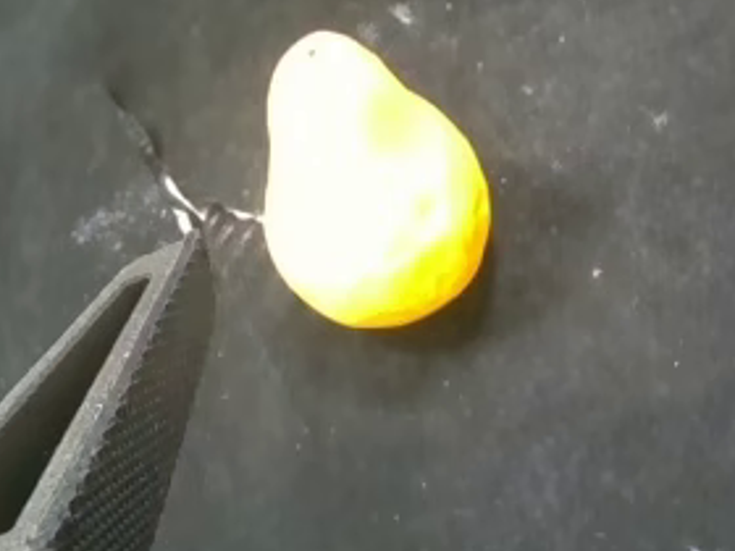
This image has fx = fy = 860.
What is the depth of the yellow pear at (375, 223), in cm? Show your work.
True size ≈ 7.5 cm
Edges: (371, 327), (383, 65)
Size in pixels = sqrt((383 - 371)^2 + (327 - 65)^2) = 262 px
Distance = focal length * true size / size in pixels = 860 * 7.5 / 262 = 24.6 cm
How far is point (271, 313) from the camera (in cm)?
29.4
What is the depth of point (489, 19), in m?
0.33
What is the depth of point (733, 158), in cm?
27.0
